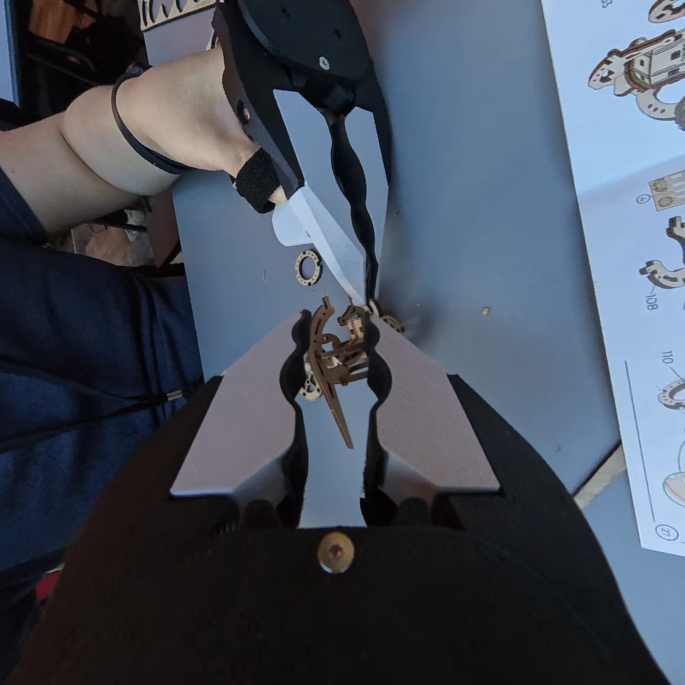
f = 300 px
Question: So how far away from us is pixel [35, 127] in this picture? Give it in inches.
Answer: 11.7

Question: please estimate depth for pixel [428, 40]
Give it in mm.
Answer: 159

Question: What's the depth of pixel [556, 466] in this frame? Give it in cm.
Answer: 14.5

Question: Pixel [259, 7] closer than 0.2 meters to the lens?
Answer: yes

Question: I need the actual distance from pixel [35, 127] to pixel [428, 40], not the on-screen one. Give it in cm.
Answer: 37.8

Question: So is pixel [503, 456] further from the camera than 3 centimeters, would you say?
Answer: yes

